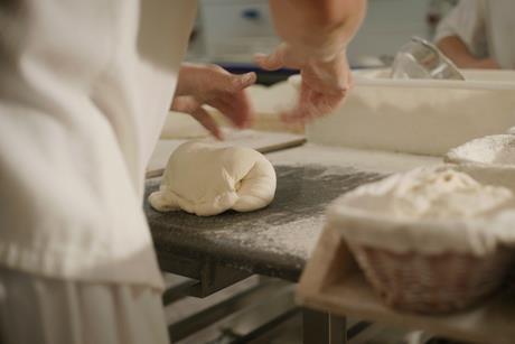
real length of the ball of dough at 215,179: 0.23 m
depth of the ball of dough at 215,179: 1.88 m
